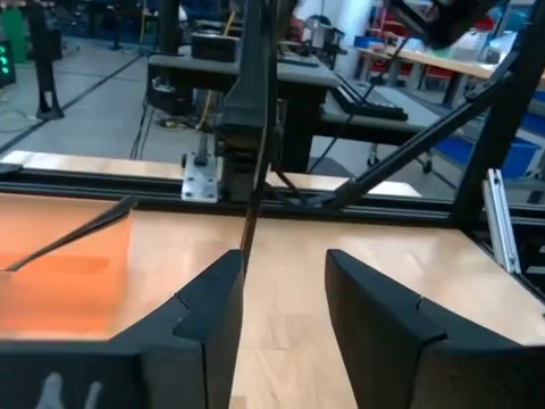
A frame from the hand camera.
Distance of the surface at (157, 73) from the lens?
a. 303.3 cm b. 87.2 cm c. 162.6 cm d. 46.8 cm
b.
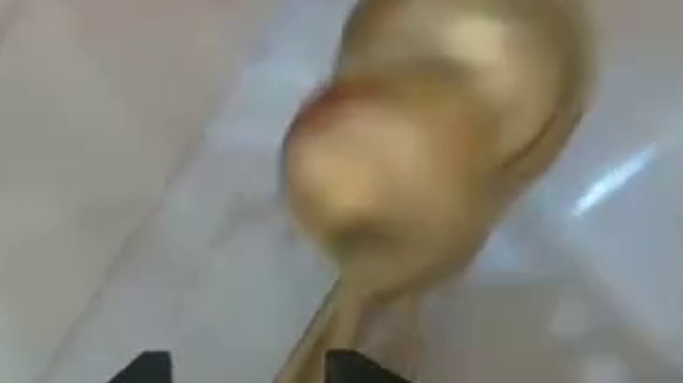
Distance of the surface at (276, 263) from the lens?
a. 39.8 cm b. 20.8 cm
b.
